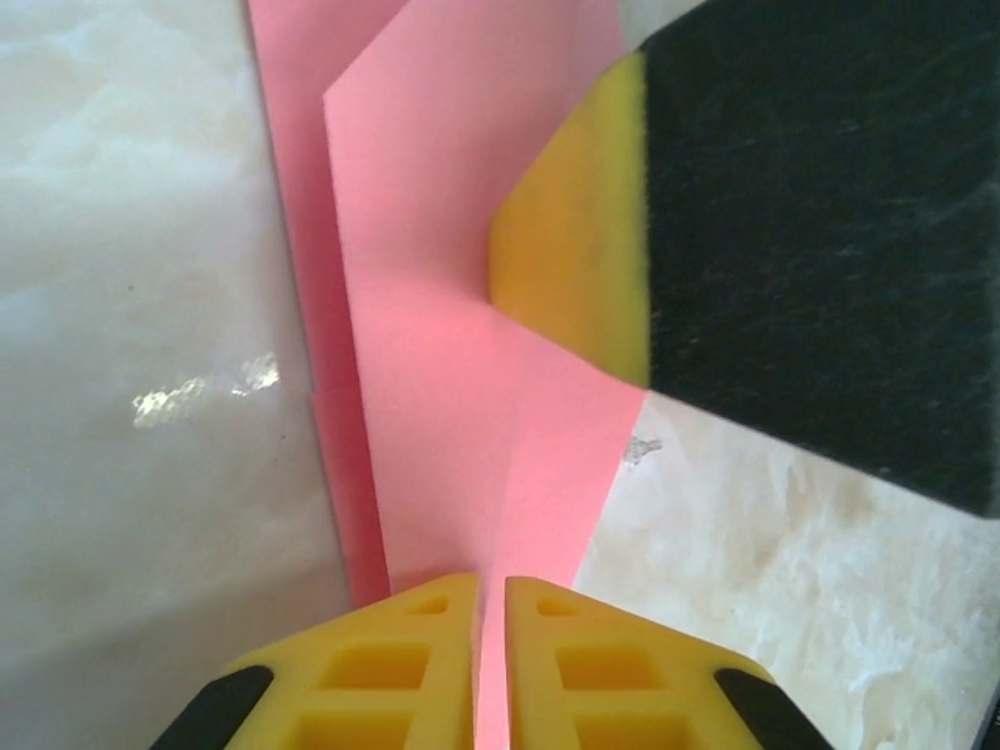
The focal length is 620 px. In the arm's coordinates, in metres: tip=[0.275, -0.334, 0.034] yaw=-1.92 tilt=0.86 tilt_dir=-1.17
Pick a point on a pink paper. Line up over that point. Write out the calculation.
Pink paper: pixel (310, 39)
Where the gripper would land: (422, 580)
Gap right in the image: about -0.025 m
Gap up in the image: about 0.090 m
Image right, in the arm's axes = (cos(yaw), sin(yaw)) = (cos(-1.92), sin(-1.92)) = (-0.342, -0.940)
Image up, in the arm's axes = (-sin(yaw), cos(yaw)) = (0.940, -0.342)
Move = gap right * image right + gap up * image up = -0.025 * (-0.342, -0.940) + 0.090 * (0.940, -0.342) = (0.093, -0.007) m
Target = tip + move = (0.275, -0.334) + (0.093, -0.007) = (0.368, -0.341) m
Length of the move = sqrt(0.093^2 + (-0.007)^2) = 0.093 m
Already lined up (within 0.02 m)? 0.093 >= 0.02, so no
